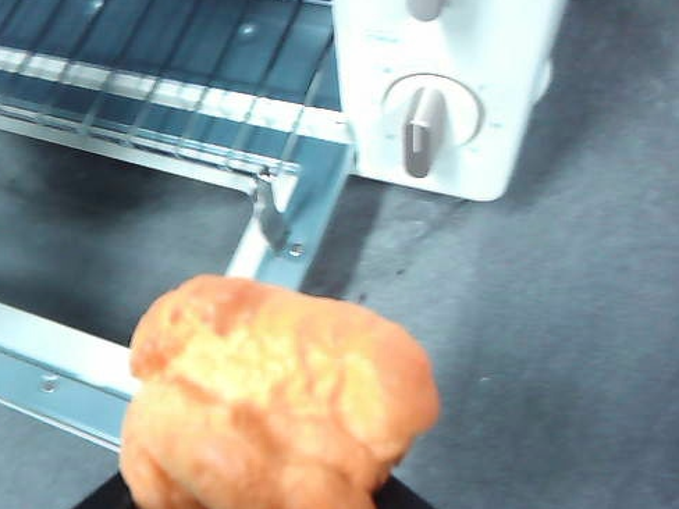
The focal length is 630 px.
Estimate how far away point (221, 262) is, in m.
0.32
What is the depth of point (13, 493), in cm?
29.3
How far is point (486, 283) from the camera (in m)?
0.29
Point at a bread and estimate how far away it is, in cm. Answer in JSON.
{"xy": [272, 437], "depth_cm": 9.7}
